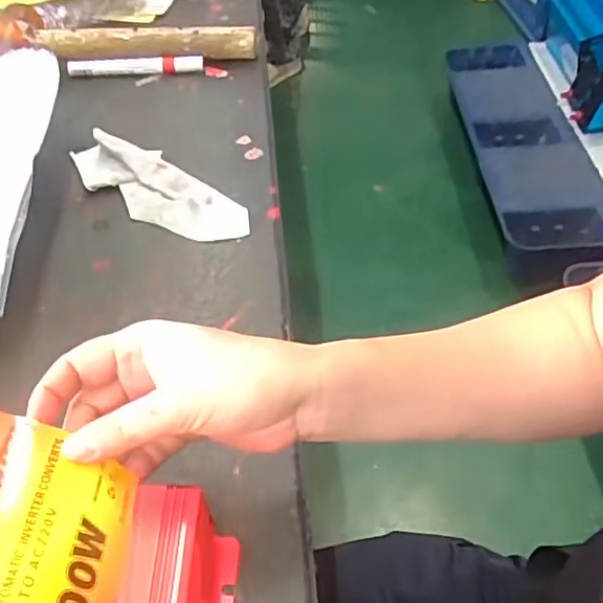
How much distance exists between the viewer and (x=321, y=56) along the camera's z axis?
200.4 centimetres

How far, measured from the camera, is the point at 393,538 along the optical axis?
1.897 feet

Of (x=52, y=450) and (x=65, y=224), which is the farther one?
(x=65, y=224)

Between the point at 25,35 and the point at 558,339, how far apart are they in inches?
22.56

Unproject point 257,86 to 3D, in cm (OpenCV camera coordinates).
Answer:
(-4.6, -21.2, 65.9)

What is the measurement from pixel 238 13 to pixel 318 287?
745mm

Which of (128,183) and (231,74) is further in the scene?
(231,74)

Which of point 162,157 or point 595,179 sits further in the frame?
point 595,179

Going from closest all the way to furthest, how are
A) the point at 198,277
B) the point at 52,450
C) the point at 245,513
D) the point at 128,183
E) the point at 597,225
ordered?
the point at 52,450 < the point at 245,513 < the point at 198,277 < the point at 128,183 < the point at 597,225

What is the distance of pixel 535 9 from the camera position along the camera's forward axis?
1.90 metres

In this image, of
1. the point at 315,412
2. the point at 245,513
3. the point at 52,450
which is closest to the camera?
the point at 52,450

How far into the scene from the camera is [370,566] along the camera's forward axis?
555mm

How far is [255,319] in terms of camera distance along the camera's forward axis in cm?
47.0

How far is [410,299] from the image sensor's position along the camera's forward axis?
142.1cm

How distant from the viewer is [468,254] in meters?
1.48

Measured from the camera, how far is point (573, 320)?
1.237 ft

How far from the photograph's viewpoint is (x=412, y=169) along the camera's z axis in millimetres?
1745

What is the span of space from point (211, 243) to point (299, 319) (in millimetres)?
889

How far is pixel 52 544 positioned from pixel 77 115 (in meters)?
0.49

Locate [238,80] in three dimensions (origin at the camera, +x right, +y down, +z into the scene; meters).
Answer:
(-0.065, -0.220, 0.662)

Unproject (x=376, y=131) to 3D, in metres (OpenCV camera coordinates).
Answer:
(0.193, -0.448, 1.791)

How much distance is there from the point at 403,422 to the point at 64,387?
17.3 centimetres

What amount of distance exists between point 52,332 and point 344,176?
4.266 feet
